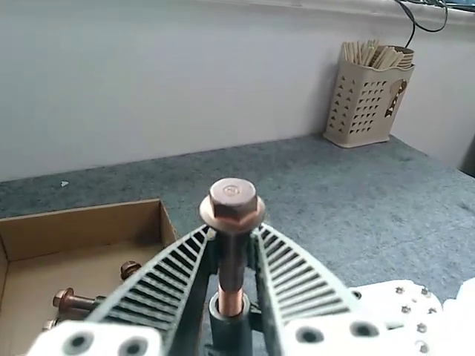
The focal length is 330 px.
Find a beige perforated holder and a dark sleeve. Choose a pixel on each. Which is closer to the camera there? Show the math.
Beige perforated holder: at (369, 93), depth: about 62.0 cm
Dark sleeve: at (223, 326), depth: about 14.0 cm
Comparison: 14.0 < 62.0
Closer: dark sleeve
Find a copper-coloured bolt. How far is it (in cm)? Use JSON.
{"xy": [231, 202], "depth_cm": 11.0}
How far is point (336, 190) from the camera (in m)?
0.524
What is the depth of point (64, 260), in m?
0.339
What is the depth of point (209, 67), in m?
0.507
